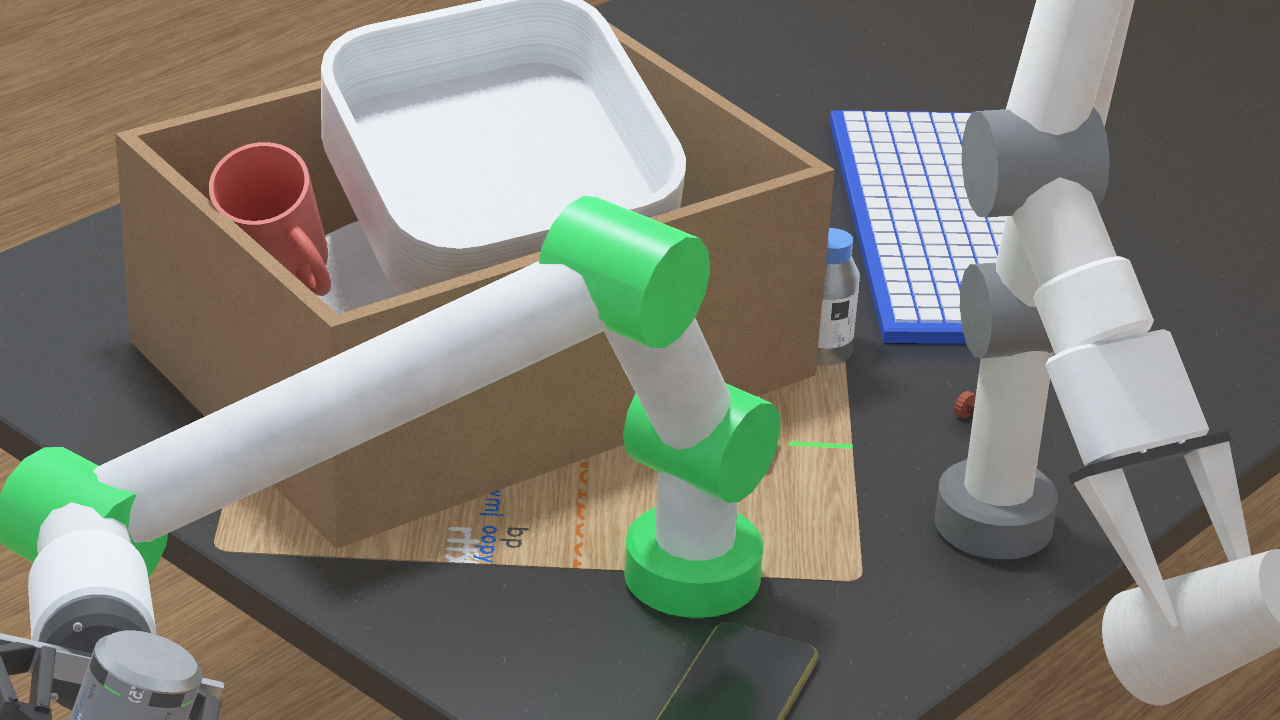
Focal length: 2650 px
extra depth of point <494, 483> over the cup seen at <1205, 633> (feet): 1.2
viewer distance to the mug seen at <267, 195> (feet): 6.0
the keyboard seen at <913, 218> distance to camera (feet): 6.9
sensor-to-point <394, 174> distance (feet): 6.1
